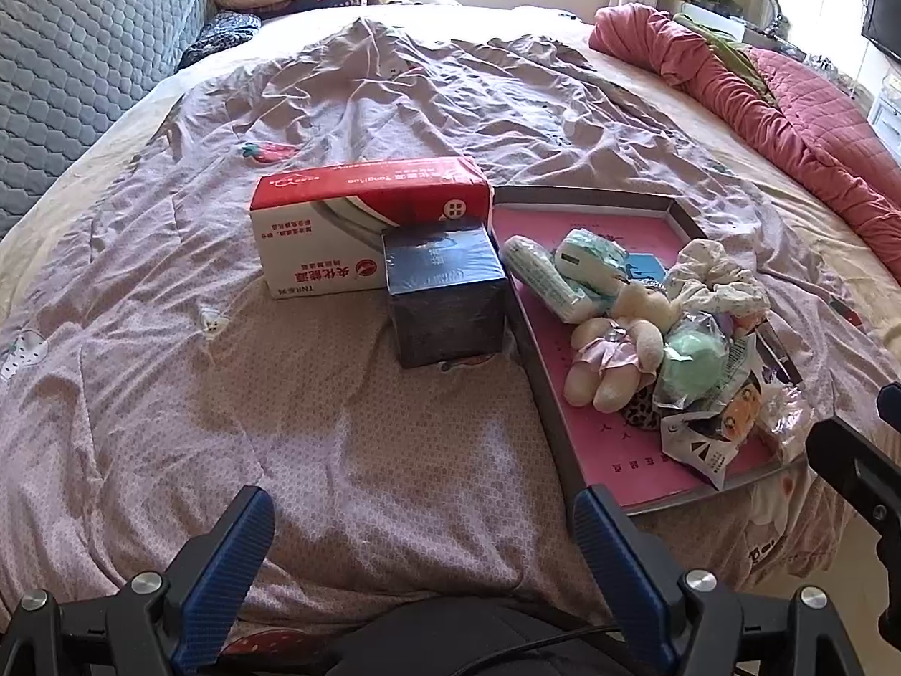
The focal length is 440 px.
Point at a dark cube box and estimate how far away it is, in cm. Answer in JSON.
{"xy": [445, 272], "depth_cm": 27.2}
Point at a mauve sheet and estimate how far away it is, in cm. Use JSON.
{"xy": [107, 441], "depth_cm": 24.8}
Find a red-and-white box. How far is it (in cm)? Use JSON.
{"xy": [317, 221], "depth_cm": 29.6}
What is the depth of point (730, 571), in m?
0.247
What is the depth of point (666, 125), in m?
0.620
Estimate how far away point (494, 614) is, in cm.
20.2
